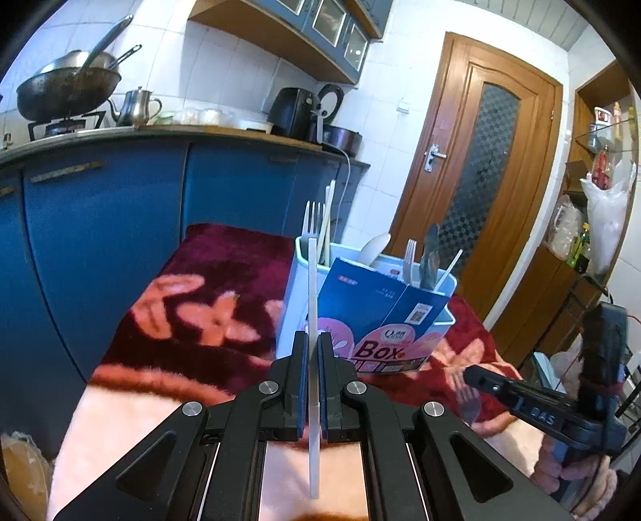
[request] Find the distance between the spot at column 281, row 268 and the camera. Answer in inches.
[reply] 16
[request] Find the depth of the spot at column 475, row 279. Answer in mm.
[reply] 1342
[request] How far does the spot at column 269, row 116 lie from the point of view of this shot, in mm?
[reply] 1028
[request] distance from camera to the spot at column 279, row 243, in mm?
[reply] 489
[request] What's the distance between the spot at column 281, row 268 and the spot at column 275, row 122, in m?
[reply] 0.95
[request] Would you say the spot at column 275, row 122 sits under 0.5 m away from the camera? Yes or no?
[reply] No
